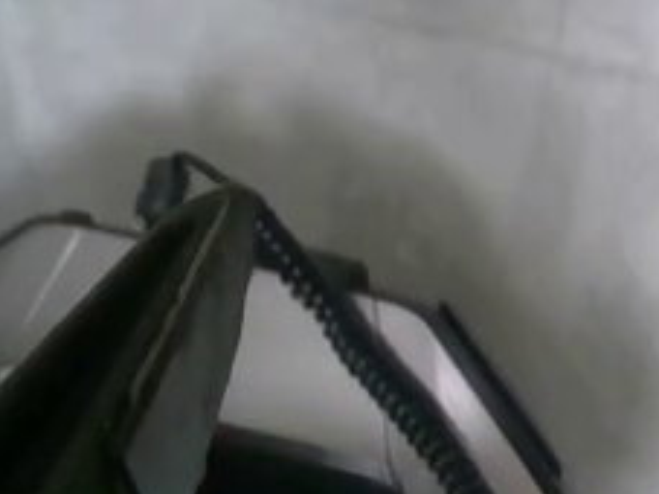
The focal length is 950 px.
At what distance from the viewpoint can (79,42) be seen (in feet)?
2.78

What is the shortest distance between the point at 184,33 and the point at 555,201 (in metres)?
0.34

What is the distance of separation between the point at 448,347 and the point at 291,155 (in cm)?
31.6

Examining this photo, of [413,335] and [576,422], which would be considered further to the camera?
[576,422]

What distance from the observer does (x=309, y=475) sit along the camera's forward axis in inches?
20.40

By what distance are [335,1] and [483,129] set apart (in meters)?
0.16

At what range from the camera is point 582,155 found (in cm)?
71.1

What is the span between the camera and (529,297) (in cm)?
72.1

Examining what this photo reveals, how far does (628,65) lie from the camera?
703mm

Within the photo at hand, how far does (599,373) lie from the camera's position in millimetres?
704

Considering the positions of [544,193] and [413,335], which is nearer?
[413,335]

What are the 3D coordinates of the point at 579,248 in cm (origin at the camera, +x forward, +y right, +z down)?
(70.9, 19.0, 0.1)

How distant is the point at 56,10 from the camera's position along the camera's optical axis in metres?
0.85

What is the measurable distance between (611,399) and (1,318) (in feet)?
1.36

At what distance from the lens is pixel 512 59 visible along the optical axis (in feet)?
2.40

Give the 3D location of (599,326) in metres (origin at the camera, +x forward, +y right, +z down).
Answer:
(0.703, 0.205, 0.062)

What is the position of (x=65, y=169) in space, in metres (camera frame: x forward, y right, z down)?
(0.848, -0.209, -0.064)

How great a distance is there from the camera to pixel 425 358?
0.51 metres

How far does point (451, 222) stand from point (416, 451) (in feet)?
0.90

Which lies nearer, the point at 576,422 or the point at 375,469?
the point at 375,469

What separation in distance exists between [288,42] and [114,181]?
183mm
